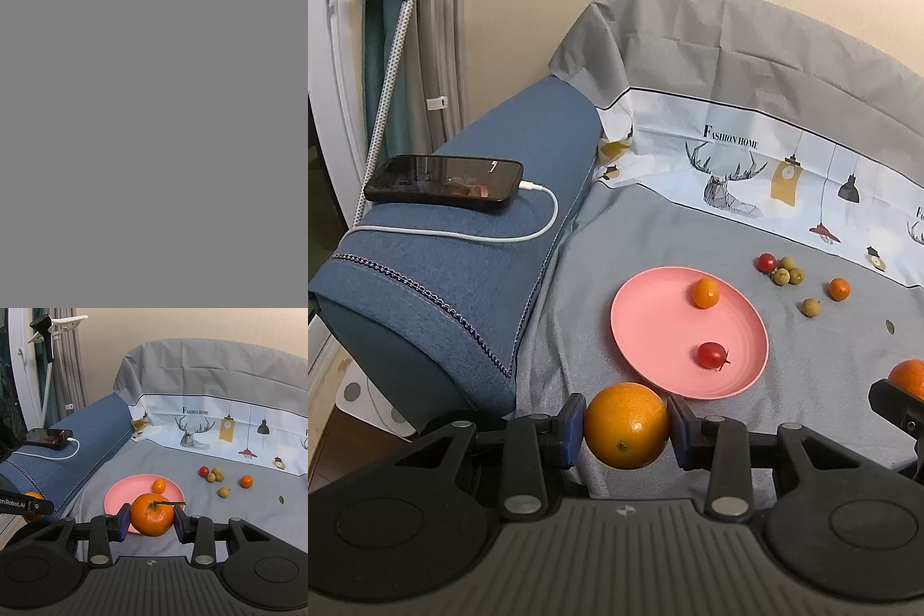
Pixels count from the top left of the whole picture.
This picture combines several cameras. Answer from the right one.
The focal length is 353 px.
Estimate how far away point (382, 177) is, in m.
0.271
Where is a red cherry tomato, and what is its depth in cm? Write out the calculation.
Pixel: (711, 354)
Opposite edges: (695, 353), (727, 358)
Span in pixels = sqrt((727 - 695)^2 + (358 - 353)^2) = 32 px
True span: about 3.7 cm
Distance from the camera = focal length * true span / span in pixels = 353 * 3.7 / 32 = 40.8 cm
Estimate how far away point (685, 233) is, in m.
0.566
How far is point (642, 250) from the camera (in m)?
0.516
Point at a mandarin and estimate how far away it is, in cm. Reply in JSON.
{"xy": [914, 381], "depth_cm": 13.6}
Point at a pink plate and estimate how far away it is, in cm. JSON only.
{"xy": [661, 326], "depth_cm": 42.8}
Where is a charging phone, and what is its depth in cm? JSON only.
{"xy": [443, 181], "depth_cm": 28.7}
